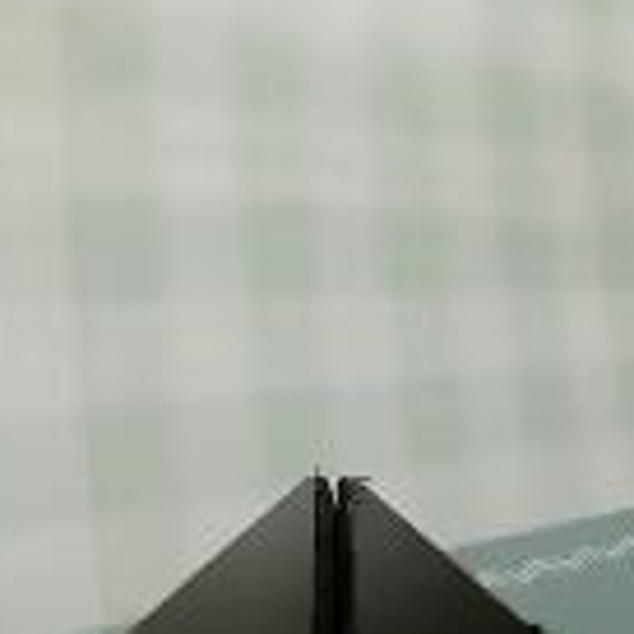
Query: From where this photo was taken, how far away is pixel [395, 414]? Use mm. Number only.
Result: 515
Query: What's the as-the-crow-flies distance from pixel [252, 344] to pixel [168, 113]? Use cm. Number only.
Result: 10.5
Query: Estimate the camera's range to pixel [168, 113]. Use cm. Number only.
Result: 48.0
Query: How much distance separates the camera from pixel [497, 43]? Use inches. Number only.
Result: 23.7
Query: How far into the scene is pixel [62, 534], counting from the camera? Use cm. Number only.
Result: 41.5
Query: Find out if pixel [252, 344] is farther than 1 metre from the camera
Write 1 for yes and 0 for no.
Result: 0
